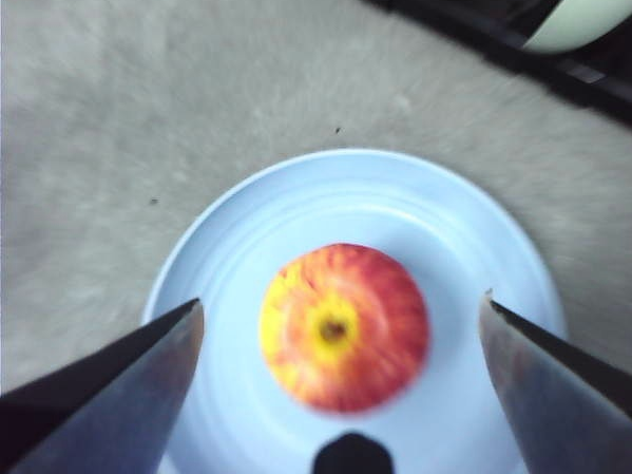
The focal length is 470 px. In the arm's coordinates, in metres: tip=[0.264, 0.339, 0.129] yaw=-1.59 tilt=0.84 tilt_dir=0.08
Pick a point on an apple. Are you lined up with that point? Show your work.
Apple: pixel (343, 327)
Where the gripper would land if lowered straight down: (356, 344)
Offset right in the image ≈ -0.005 m
Offset up in the image ≈ 0.006 m
Image right, in the arm's axes = (cos(yaw), sin(yaw)) = (cos(-1.59), sin(-1.59)) = (-0.019, -1.000)
Image up, in the arm's axes = (-sin(yaw), cos(yaw)) = (1.000, -0.019)
Move = offset right * image right + offset up * image up = -0.005 * (-0.019, -1.000) + 0.006 * (1.000, -0.019) = (0.006, 0.005) m
Goal = tip + move = (0.264, 0.339) + (0.006, 0.005) = (0.270, 0.344) m
Distance to move = sqrt(0.006^2 + 0.005^2) = 0.008 m
Lined up (within 0.02 m)? 0.008 < 0.02, so yes
